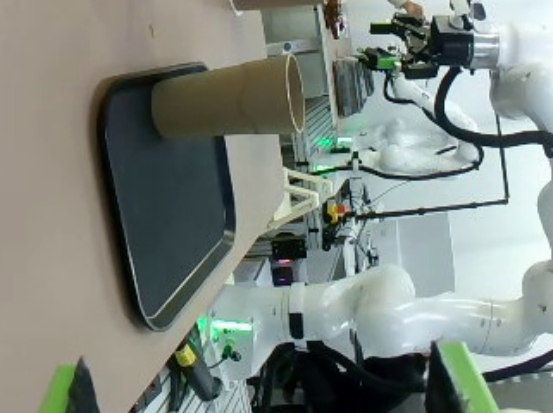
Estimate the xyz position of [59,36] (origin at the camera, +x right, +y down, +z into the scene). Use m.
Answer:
(-0.185, -0.142, 0.497)

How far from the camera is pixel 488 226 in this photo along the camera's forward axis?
141.83 inches

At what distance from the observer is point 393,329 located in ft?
3.495

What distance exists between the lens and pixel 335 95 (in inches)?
95.67

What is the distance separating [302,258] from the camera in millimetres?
2723

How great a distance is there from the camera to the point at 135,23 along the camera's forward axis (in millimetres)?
645

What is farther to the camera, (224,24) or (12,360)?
(224,24)

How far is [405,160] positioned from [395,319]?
62.13 inches

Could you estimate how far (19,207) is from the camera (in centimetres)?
43.7

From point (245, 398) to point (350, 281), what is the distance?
0.411 meters

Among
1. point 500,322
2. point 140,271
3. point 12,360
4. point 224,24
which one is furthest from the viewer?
point 500,322

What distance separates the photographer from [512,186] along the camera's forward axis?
344.0 cm

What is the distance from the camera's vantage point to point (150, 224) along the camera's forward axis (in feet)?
2.145

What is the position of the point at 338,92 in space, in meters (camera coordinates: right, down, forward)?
(0.248, -0.455, 2.464)

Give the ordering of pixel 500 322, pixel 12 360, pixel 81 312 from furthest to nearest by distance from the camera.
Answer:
1. pixel 500 322
2. pixel 81 312
3. pixel 12 360

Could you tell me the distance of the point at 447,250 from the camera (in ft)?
8.636

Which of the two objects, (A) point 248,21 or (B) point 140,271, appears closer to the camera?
(B) point 140,271

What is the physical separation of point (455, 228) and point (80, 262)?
3336 millimetres

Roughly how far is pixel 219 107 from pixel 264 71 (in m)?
0.060

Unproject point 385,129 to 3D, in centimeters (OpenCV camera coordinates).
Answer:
(52.1, -36.3, 296.1)

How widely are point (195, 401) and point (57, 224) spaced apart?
70.2 cm

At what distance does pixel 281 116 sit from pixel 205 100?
0.271ft
